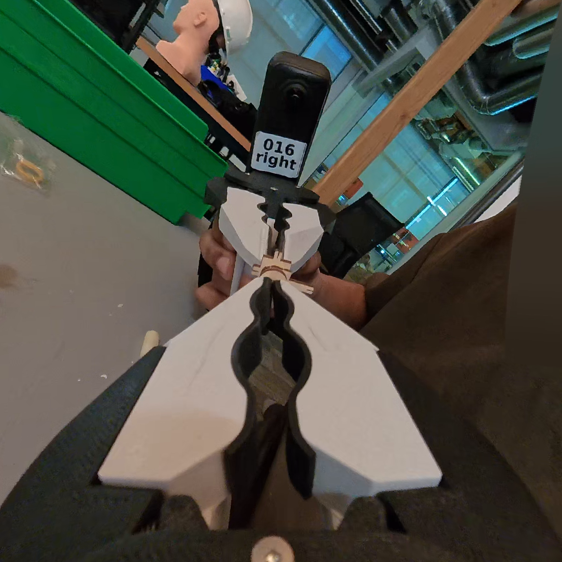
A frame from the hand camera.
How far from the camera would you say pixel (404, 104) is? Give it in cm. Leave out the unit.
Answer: 262
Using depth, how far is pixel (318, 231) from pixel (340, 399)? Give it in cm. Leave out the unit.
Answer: 15
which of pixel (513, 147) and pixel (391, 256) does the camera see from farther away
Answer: pixel (391, 256)
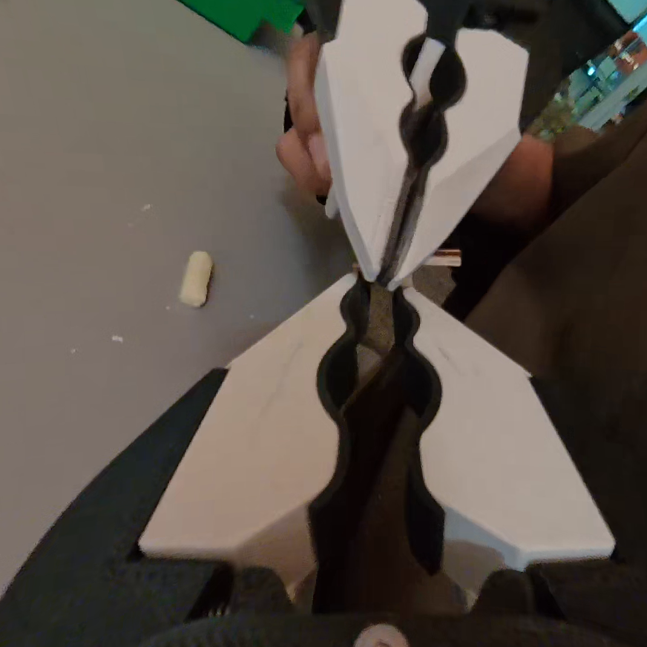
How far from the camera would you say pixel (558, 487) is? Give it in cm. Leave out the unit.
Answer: 7
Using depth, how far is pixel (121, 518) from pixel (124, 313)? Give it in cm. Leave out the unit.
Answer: 13
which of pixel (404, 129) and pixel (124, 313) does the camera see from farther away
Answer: pixel (124, 313)
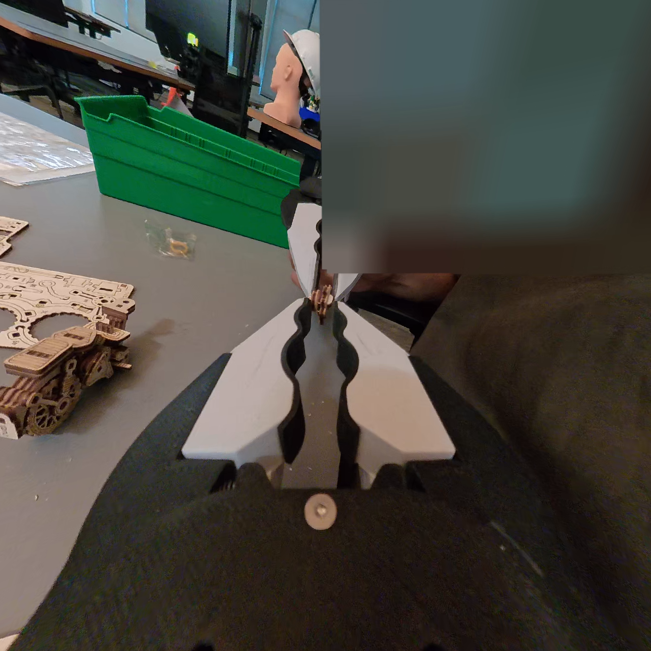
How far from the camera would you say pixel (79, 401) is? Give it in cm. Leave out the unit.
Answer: 17
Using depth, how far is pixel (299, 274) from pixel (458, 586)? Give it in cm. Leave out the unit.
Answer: 15
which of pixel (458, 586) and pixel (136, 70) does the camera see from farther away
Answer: pixel (136, 70)
